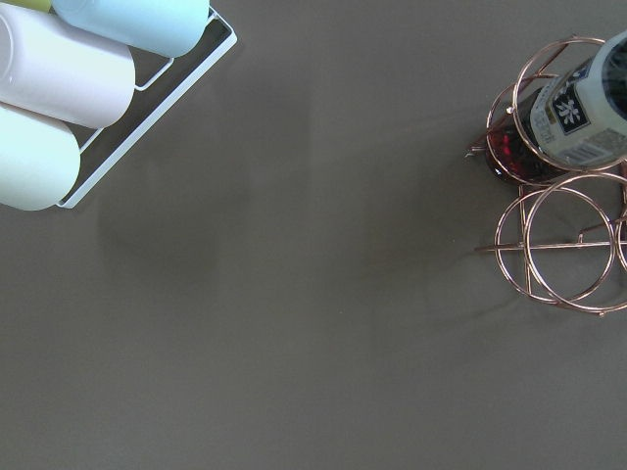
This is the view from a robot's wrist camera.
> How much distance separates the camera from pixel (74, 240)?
43.0 centimeters.
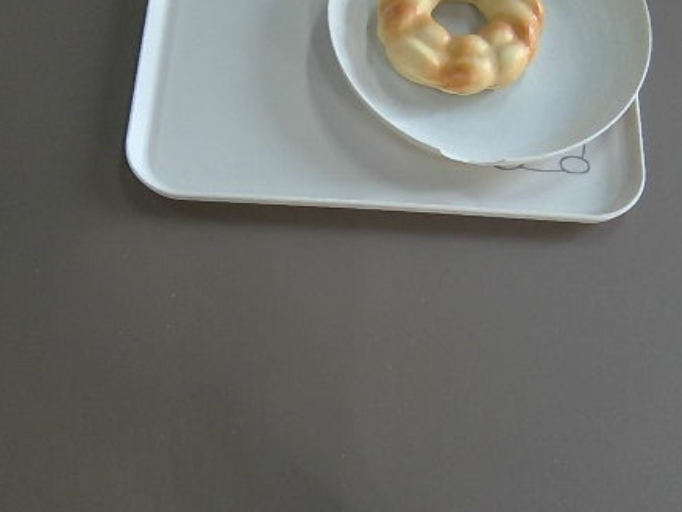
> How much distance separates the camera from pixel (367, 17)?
47.0 centimeters.
